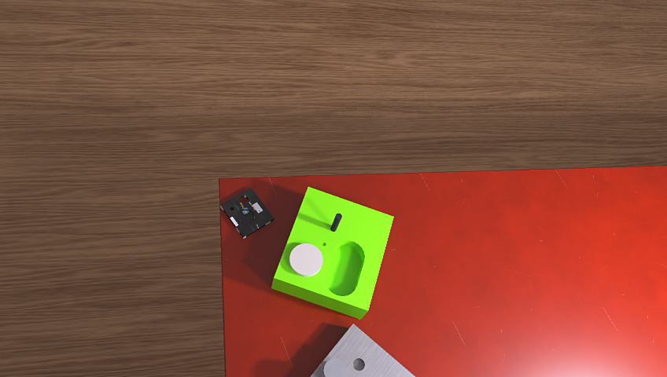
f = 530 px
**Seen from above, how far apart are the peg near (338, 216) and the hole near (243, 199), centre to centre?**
Roughly 16.8 centimeters.

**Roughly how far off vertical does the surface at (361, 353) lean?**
Roughly 89 degrees.

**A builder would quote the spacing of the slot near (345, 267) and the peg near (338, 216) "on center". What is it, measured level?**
Roughly 7.0 centimeters.

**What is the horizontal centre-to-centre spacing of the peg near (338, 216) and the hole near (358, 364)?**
Roughly 22.0 centimeters.

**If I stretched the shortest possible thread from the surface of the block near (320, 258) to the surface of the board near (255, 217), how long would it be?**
Roughly 3.8 centimeters.

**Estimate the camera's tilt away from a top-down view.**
Roughly 29 degrees.

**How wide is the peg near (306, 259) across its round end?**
Roughly 5.4 centimeters.

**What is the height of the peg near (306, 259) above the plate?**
Roughly 0.9 centimeters.

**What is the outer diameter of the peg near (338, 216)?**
Roughly 1.0 centimeters.

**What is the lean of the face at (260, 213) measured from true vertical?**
Roughly 90 degrees.

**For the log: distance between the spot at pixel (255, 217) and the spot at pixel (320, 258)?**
Roughly 15.2 centimeters.

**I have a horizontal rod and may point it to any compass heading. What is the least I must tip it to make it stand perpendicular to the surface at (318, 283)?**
Roughly 90 degrees.

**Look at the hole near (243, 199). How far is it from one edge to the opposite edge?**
Roughly 1.6 centimeters.

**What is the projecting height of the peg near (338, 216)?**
Roughly 5.2 centimeters.

